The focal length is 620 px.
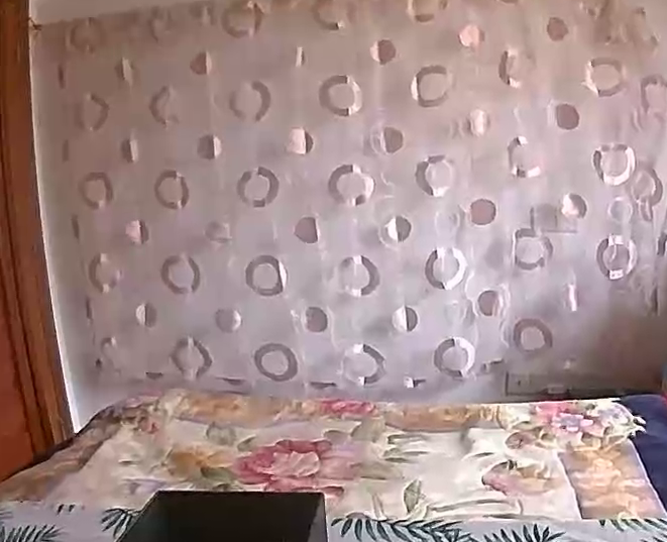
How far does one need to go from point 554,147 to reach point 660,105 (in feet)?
1.483

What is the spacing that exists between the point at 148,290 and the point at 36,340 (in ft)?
2.960

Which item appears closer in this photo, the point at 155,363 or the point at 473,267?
the point at 473,267

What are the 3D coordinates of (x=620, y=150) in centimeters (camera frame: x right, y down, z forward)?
(99.3, -46.9, 201.3)

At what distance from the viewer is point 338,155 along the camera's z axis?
217.1 cm

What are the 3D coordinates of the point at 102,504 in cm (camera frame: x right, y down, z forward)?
(-42.7, 41.1, 102.3)

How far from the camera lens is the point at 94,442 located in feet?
4.334

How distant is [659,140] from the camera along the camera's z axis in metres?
1.991

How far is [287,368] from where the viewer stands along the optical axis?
2282mm

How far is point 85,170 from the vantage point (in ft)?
7.515

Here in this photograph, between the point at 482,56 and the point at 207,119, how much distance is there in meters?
0.997

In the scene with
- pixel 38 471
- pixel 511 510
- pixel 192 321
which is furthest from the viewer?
pixel 192 321

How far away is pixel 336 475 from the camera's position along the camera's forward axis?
1.173 m

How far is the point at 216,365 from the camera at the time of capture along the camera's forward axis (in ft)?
7.592

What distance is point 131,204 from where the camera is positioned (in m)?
2.284

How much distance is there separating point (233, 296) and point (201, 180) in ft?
1.471

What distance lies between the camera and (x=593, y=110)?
2.015 metres

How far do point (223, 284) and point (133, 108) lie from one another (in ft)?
2.527

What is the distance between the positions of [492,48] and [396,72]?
0.350 m

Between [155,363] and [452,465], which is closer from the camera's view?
[452,465]

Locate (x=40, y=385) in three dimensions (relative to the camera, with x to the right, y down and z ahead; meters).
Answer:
(-0.736, 0.257, 1.423)

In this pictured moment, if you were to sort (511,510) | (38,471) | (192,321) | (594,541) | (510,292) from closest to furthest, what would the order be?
(594,541)
(511,510)
(38,471)
(510,292)
(192,321)

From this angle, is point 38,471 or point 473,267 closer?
point 38,471
